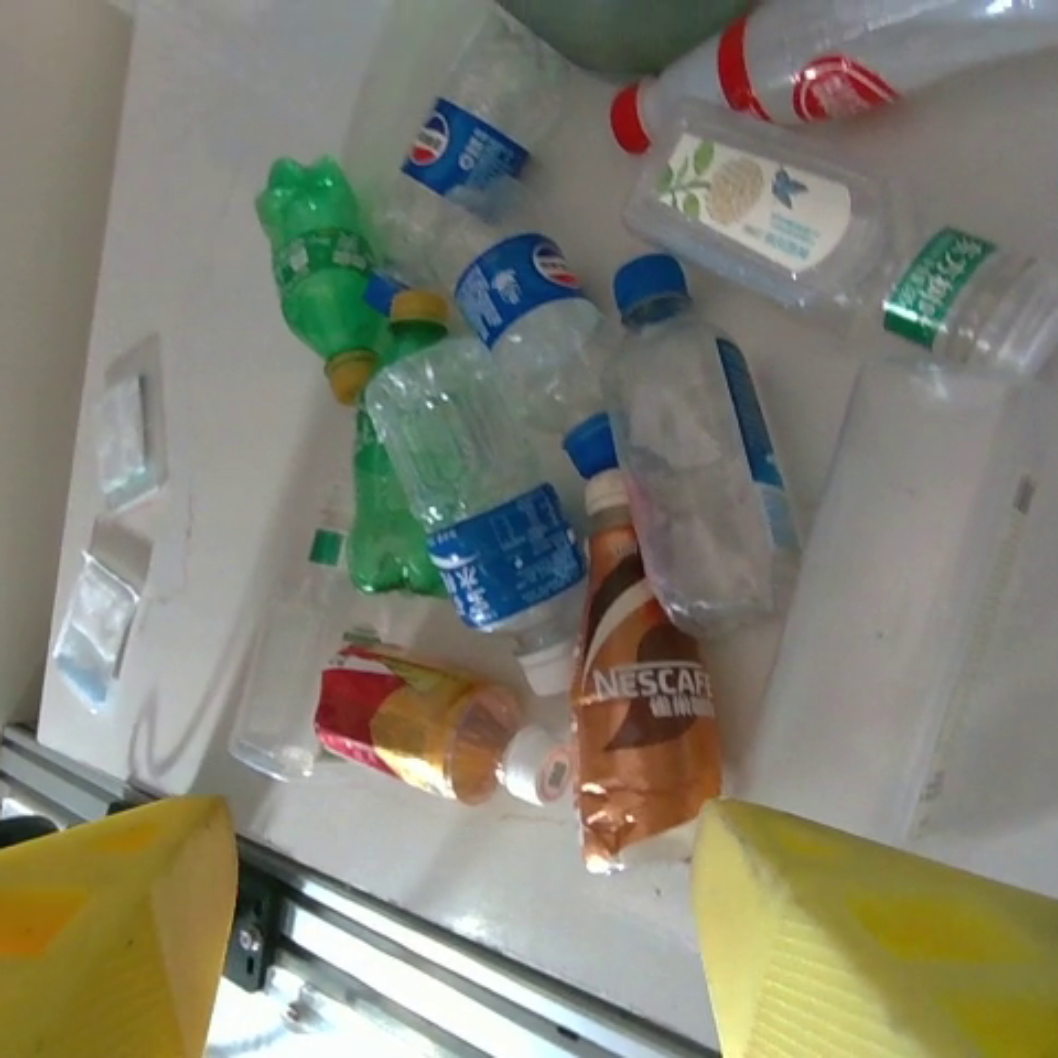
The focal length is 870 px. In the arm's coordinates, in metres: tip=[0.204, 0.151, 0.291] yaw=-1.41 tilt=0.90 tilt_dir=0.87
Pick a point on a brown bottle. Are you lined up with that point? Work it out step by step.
Brown bottle: pixel (644, 721)
Where the gripper would land if it went straight down: (928, 735)
Gap right in the image ~ -0.097 m
Gap up in the image ~ 0.002 m
Image right, in the arm's axes = (cos(yaw), sin(yaw)) = (cos(-1.41), sin(-1.41)) = (0.160, -0.987)
Image up, in the arm's axes = (-sin(yaw), cos(yaw)) = (0.987, 0.160)
Move = gap right * image right + gap up * image up = -0.097 * (0.160, -0.987) + 0.002 * (0.987, 0.160) = (-0.014, 0.096) m
New position = tip + move = (0.204, 0.151) + (-0.014, 0.096) = (0.190, 0.247) m
Length of the move = sqrt((-0.014)**2 + 0.096**2) = 0.097 m
Lined up (within 0.02 m)? 0.097 >= 0.02, so no
